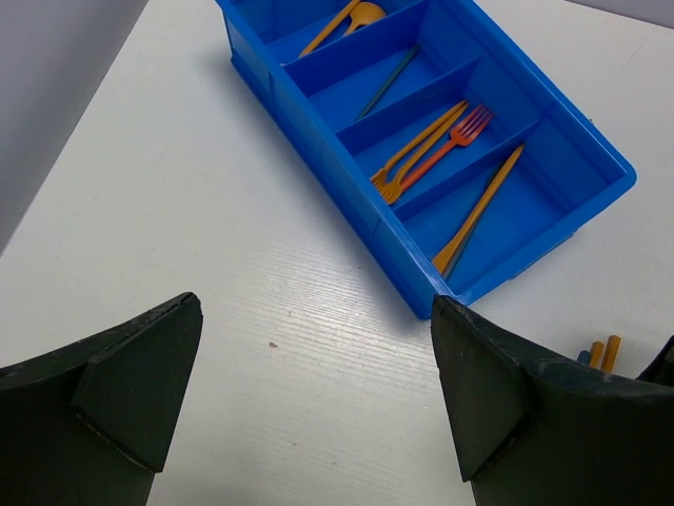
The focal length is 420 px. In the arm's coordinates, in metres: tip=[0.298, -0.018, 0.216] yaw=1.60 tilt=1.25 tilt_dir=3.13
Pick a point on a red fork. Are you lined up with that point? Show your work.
Red fork: pixel (471, 127)
Spot straight below the gripper: (298, 365)
Error right in the image ≈ 0.168 m
Error up in the image ≈ 0.233 m
Image right, in the arm's axes = (cos(yaw), sin(yaw)) = (cos(1.60), sin(1.60)) = (-0.029, 1.000)
Image up, in the arm's axes = (-sin(yaw), cos(yaw)) = (-1.000, -0.029)
Move = error right × image right + error up × image up = 0.168 × (-0.029, 1.000) + 0.233 × (-1.000, -0.029) = (-0.238, 0.161) m
Target = tip + move = (0.298, -0.018) + (-0.238, 0.161) = (0.060, 0.143) m
Distance to move = √((-0.238)² + 0.161²) = 0.287 m
Lined up (within 0.02 m)? 0.287 ≥ 0.02, so no
